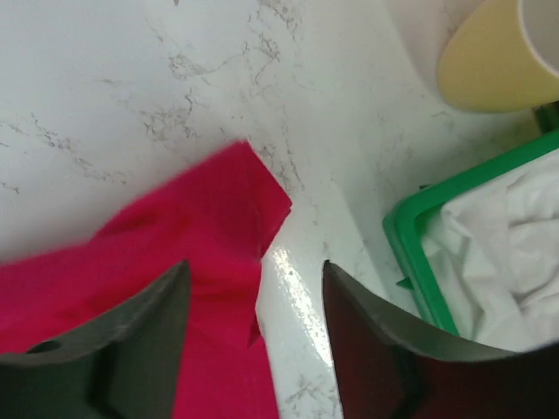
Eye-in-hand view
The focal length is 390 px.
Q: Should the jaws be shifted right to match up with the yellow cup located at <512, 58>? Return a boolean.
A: True
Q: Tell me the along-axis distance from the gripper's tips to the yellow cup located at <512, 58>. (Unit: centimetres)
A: Estimated 12.4 cm.
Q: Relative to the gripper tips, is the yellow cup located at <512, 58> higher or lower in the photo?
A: In the photo, the yellow cup located at <512, 58> appears higher than the gripper tips.
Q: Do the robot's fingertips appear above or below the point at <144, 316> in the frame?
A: The robot's fingertips appear above the point at <144, 316> in the frame.
